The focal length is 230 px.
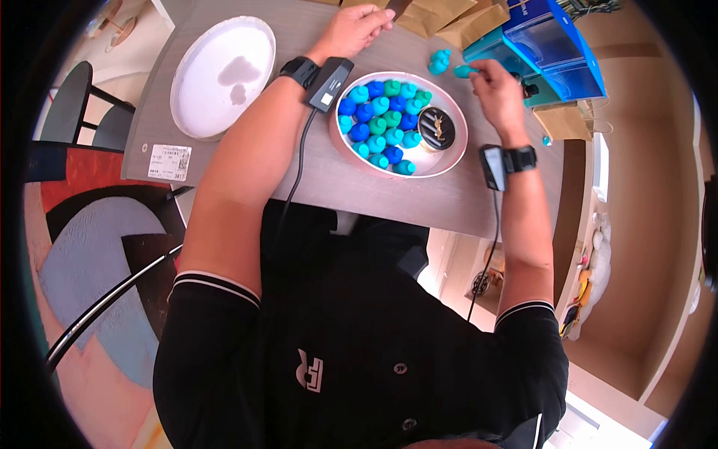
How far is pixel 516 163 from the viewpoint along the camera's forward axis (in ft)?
0.905

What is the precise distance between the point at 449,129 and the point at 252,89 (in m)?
0.308

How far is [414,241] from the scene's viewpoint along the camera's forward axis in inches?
20.48

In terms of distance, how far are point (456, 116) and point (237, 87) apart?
1.100ft

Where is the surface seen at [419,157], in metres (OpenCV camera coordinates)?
(0.081, -0.125, 0.360)

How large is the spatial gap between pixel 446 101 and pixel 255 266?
1.150ft

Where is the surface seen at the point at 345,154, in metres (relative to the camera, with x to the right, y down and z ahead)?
(-0.035, -0.112, 0.316)

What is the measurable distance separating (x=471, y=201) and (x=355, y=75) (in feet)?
1.003

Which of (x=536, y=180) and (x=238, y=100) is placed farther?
(x=536, y=180)

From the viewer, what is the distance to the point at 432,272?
1230 mm

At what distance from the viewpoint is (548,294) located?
0.254m

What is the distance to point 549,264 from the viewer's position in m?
0.282

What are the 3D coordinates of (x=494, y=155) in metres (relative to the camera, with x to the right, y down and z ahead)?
(0.173, -0.108, 0.276)

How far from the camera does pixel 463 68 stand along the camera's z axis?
0.288m

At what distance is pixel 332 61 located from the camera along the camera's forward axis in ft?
0.673

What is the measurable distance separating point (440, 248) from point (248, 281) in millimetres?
1134

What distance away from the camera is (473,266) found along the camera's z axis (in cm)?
109.4

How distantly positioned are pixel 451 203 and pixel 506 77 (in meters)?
0.241

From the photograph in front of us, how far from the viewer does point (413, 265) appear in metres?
0.515
